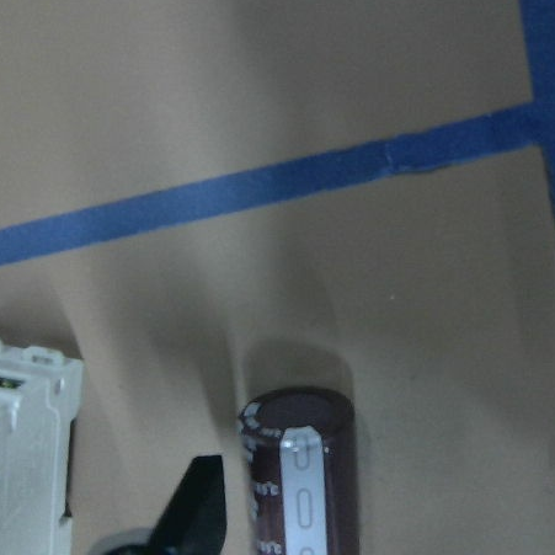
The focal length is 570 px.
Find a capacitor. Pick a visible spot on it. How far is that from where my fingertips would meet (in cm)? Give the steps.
Where the fingertips would meet: pixel (393, 466), depth ≈ 16.0 cm
Capacitor: pixel (298, 428), depth ≈ 14.3 cm
Forward = object depth - fingertip depth = 14.3 - 16.0 = -1.7 cm
Right of the fingertips ≈ -2.5 cm
Down from the fingertips ≈ -1.6 cm
Straight-line distance = √(forward² + right² + down²) = √((-1.7)² + (-2.5)² + (-1.6)²) = 3.4 cm
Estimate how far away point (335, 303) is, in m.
0.16
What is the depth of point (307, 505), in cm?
14.4
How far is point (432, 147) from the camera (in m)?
0.14
